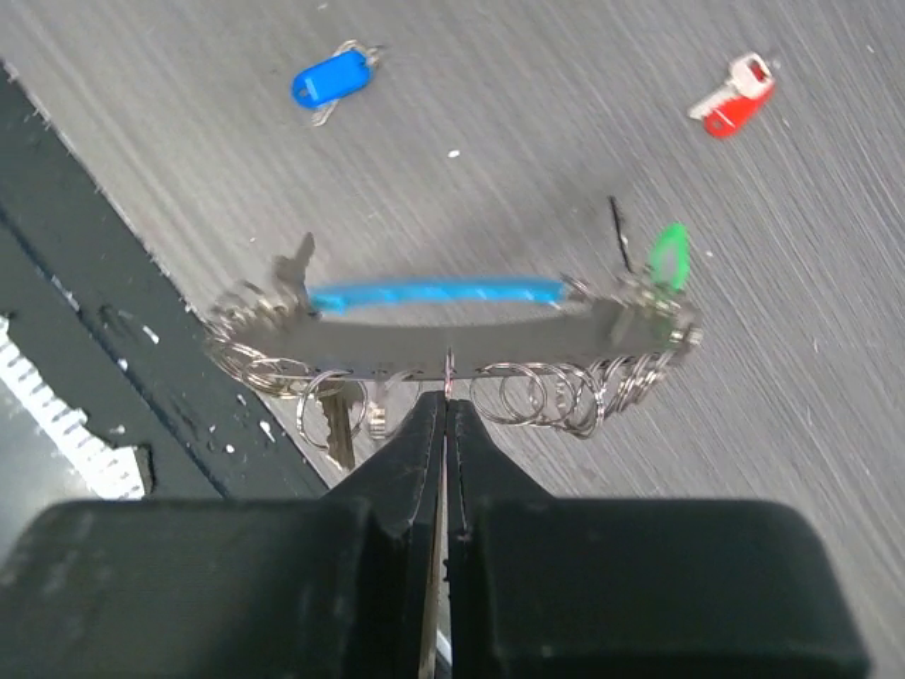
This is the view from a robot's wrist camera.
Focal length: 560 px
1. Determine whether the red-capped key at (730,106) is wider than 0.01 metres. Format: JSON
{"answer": true}
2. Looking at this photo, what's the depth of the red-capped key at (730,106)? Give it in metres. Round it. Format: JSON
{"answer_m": 0.33}
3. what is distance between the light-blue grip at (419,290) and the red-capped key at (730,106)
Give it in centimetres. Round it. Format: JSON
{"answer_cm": 22}
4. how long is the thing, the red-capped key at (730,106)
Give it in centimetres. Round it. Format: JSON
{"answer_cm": 5}
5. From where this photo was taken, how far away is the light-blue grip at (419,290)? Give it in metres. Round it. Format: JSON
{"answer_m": 0.35}
